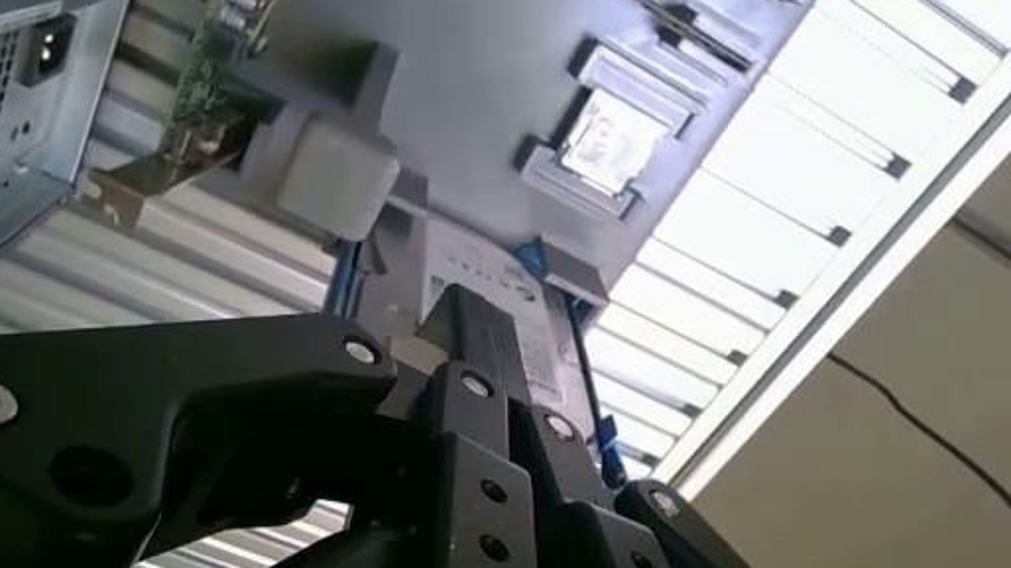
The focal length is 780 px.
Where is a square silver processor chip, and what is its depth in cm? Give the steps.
Pixel: (612, 140)
Edges: (590, 182), (633, 106)
Apparent size = sqrt((633 - 590)**2 + (182 - 106)**2) = 87 px
Real size ~ 3.6 cm
Distance from the camera = focal length * real size / apparent size = 780 * 3.6 / 87 = 32.3 cm
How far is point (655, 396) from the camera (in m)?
0.430
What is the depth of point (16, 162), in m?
0.318
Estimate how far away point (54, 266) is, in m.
0.385
